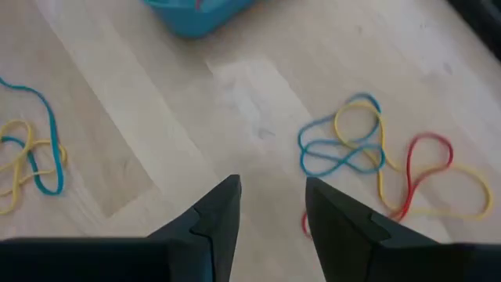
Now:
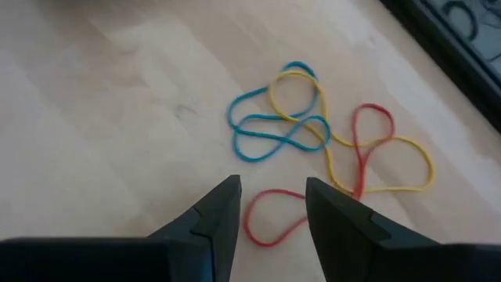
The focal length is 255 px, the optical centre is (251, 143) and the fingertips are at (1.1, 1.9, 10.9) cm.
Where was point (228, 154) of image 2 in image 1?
[296, 170]
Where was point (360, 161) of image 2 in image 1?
[409, 185]
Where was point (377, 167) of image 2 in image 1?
[428, 192]
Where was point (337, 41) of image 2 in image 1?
[408, 71]
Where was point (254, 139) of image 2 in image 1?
[317, 158]
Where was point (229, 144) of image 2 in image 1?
[297, 162]
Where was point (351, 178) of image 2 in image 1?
[399, 199]
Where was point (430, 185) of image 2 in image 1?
[485, 215]
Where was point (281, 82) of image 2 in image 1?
[346, 112]
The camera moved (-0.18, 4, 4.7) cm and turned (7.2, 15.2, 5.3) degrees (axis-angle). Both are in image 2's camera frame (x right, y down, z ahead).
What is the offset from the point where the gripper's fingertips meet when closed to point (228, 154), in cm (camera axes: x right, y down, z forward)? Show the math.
In image 1: (296, 170)
Lens distortion: small
With the camera's turn undone = (296, 170) rotated by (-7.2, -15.2, -5.3) degrees = (232, 201)
Disparity in y = 201 - 154 = 47 px
Pixels from centre = 201 - 143 = 58 px
Depth = (focal length · move down - pixels from centre · move ahead) / disparity = (255 · 4 - 58 · 4.7) / 47 = (1020 - 272.6) / 47 = 747.4 / 47 = 15.9 cm
Right of the camera = (x - centre x) · depth / focal length = (228 - 251) · 15.9 / 255 = -1.4 cm
Down from the camera = (y - centre y) · depth / focal length = (154 - 143) · 15.9 / 255 = 0.7 cm
Offset = (right, down, depth) - fingertips = (-1.4, 0.7, 15.9) - (1.1, 1.9, 10.9) = (-2.5, -1.2, 5.0) cm
Would the fingertips close on that exact spot? no
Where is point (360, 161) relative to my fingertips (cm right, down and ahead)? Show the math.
In image 1: (409, 185)
Lens distortion: small
With the camera's turn undone = (409, 185) rotated by (-7.2, -15.2, -5.3) degrees = (334, 201)
Disparity in y = 201 - 161 = 40 px
Pixels from centre = 201 - 143 = 58 px
Depth = (focal length · move down - pixels from centre · move ahead) / disparity = (255 · 4 - 58 · 4.7) / 40 = (1020 - 272.6) / 40 = 747.4 / 40 = 18.7 cm
Right of the camera = (x - centre x) · depth / focal length = (360 - 251) · 18.7 / 255 = 8.0 cm
Down from the camera = (y - centre y) · depth / focal length = (161 - 143) · 18.7 / 255 = 1.3 cm
Offset = (right, down, depth) - fingertips = (8.0, 1.3, 18.7) - (1.1, 1.9, 10.9) = (6.9, -0.6, 7.8) cm
Would the fingertips close on that exact spot? no
